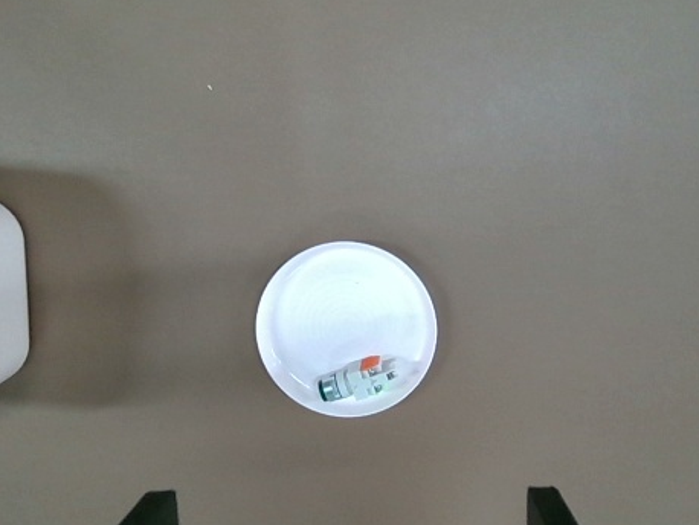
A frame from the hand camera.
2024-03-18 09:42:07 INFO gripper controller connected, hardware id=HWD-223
The spot at pixel x=516, y=69 is how far from the point at x=342, y=305? Use cm. Tell me briefly.

About 29.0 centimeters, straight-line.

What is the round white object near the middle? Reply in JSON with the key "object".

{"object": "plate"}

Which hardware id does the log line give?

HWD-223

From where this photo was taken, how far away is the point at x=342, y=305? Use cm. Tell me briefly.

Depth: 61.3 centimeters.

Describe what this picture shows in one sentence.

A white plate holding a small white and metallic part with an orange piece sits on a plain grey-brown surface, with part of another white object at the left edge.

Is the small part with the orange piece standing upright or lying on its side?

It is lying on its side.

